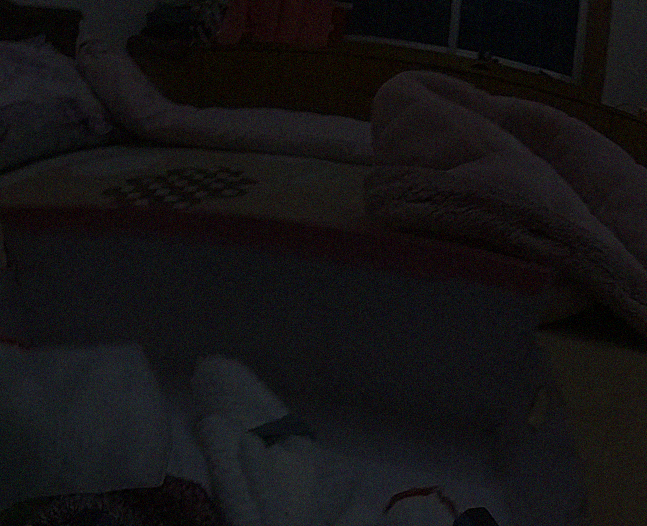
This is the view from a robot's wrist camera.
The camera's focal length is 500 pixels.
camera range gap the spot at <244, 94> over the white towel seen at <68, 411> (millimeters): 2173
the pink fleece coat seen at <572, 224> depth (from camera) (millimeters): 355
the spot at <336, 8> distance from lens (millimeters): 2513
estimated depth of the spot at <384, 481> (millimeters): 193
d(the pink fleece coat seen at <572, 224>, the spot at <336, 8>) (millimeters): 2565
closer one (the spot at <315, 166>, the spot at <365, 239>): spot at <365, 239>
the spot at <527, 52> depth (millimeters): 2471
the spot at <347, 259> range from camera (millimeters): 211
